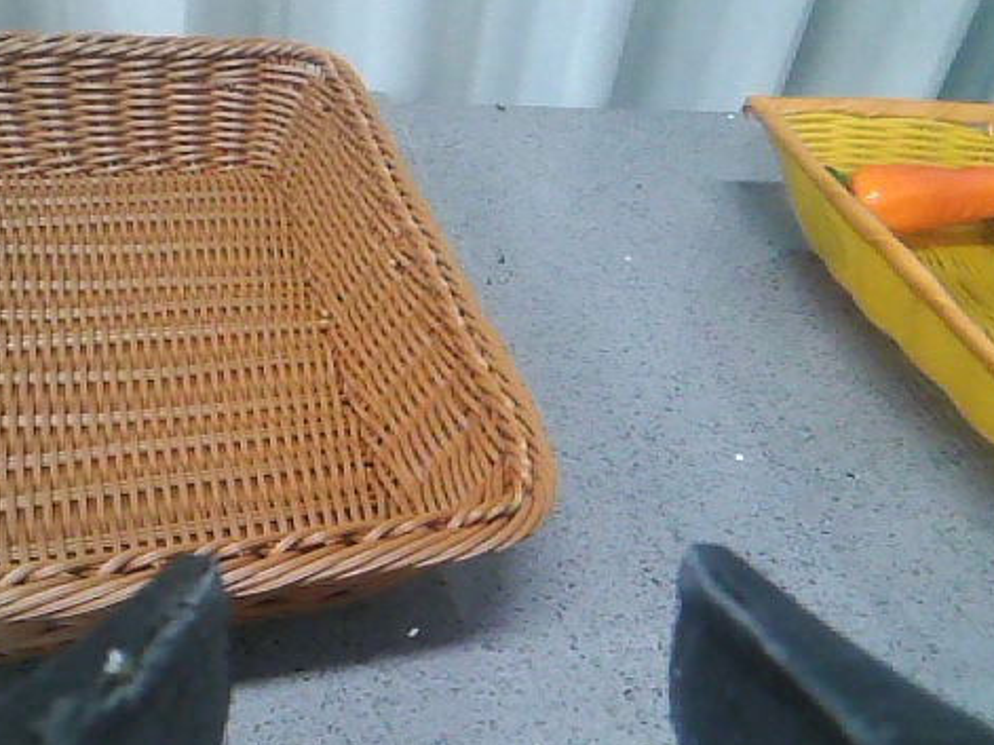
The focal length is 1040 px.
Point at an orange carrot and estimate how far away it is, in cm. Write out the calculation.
Position in the image: (914, 197)
Edge pixels: (953, 167), (953, 222)
Size in pixels = 222 - 167 = 55 px
Real size ≈ 3.0 cm
Depth = focal length · real size / size in pixels = 1040 · 3.0 / 55 = 56.7 cm
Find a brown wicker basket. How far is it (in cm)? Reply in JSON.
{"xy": [121, 300], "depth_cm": 41.9}
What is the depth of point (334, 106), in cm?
48.5
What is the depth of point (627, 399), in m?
0.44
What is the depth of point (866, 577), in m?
0.38
